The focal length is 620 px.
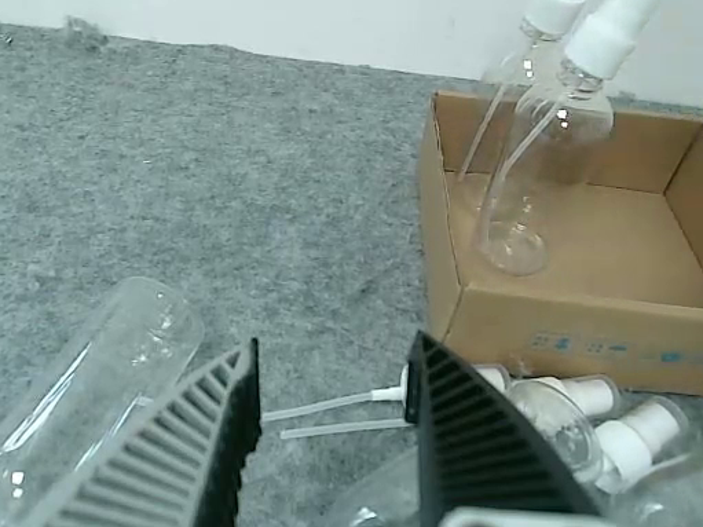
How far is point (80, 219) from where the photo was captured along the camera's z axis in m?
0.315

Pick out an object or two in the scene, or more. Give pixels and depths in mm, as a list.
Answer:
- bare bottle (96, 384): 227 mm

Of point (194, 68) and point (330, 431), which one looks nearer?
point (330, 431)

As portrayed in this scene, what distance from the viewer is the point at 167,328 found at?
27.1 cm

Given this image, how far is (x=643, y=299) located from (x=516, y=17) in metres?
0.224

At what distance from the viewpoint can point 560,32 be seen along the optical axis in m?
0.279

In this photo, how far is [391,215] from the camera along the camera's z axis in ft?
1.133

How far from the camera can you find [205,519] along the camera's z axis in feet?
0.268

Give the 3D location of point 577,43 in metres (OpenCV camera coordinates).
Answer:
(0.090, -0.088, 0.251)

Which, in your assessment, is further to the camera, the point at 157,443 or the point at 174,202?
the point at 174,202

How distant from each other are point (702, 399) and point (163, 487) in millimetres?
268

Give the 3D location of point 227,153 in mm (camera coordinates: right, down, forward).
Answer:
(-74, -66, 368)

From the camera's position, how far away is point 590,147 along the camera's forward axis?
28.2 centimetres

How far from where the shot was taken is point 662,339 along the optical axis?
0.251 metres

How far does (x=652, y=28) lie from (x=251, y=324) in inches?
13.92

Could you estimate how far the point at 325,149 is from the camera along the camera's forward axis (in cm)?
38.2

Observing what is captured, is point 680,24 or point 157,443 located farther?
point 680,24

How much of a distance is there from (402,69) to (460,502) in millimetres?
421
